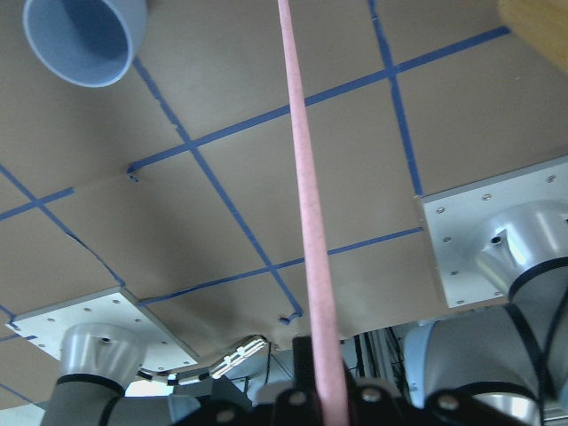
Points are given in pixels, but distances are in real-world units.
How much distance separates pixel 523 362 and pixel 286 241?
327 mm

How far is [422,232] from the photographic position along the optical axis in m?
0.59

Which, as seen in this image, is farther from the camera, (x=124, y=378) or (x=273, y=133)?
(x=124, y=378)

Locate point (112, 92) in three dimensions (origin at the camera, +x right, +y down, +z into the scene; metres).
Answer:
(-0.193, -0.129, 0.448)

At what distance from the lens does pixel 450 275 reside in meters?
0.64

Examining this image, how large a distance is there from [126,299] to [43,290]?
141mm

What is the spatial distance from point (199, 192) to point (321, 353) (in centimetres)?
44.1

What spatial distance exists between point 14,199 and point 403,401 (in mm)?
595

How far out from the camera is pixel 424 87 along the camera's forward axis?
17.56 inches

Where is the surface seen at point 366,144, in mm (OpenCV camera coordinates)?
(93, -80, 494)

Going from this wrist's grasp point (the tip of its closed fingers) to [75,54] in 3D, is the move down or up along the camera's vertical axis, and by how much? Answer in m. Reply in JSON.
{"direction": "up", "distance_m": 0.193}

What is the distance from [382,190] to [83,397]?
1.817 feet

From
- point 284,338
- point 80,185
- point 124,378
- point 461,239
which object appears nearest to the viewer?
point 80,185

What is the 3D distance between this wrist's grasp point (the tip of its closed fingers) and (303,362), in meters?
0.03

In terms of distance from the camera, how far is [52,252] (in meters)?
0.62

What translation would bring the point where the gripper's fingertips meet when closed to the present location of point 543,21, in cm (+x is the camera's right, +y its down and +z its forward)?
(19.2, -21.1, 16.5)

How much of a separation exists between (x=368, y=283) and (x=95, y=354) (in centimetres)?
47.4

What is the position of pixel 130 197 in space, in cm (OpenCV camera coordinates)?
(-21.1, -1.7, 54.7)

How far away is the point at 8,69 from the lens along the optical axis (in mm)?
430

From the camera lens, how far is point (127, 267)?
0.64 metres

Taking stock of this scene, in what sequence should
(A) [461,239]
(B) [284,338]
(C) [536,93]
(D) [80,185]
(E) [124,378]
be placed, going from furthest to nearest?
(B) [284,338] > (E) [124,378] > (A) [461,239] > (D) [80,185] > (C) [536,93]

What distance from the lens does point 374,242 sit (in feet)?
1.99

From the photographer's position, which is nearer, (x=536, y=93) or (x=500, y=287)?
(x=536, y=93)

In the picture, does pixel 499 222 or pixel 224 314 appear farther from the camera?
pixel 224 314

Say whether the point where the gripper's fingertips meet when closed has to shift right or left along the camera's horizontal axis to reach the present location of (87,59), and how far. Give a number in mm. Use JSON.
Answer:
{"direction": "left", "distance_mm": 186}

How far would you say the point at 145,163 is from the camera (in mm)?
510

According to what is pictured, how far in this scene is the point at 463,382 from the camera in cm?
44.3
